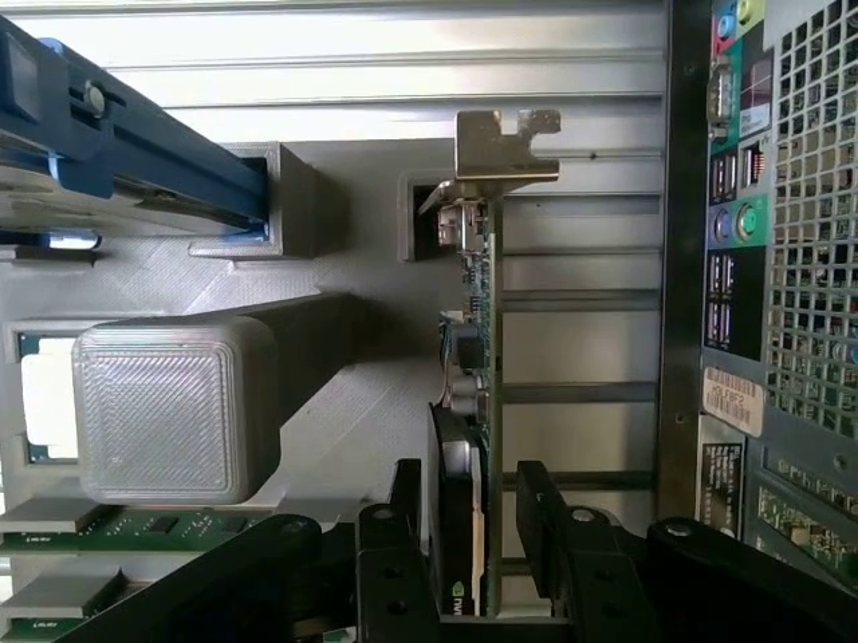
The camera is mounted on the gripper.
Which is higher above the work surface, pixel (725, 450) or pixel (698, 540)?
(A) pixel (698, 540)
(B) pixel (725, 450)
(A) pixel (698, 540)
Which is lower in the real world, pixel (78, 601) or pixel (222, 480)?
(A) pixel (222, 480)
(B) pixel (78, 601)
(B) pixel (78, 601)
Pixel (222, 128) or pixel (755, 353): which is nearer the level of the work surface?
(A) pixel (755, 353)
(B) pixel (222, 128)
(B) pixel (222, 128)
